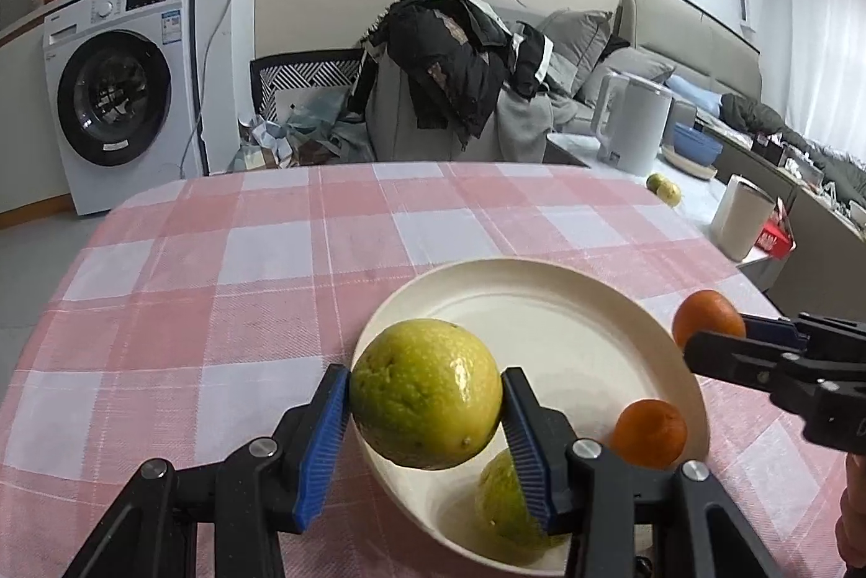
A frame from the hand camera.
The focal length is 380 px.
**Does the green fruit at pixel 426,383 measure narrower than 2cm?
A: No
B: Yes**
A: No

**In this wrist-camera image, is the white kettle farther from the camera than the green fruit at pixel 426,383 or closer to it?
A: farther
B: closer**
A: farther

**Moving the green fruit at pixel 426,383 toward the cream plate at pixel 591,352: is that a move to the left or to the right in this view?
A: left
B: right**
B: right

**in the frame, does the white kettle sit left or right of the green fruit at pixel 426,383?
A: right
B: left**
A: right

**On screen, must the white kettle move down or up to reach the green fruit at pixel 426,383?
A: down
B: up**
A: down

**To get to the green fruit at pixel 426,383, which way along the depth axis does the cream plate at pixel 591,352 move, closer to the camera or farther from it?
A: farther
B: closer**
B: closer

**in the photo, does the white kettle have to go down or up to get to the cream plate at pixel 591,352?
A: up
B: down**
B: down

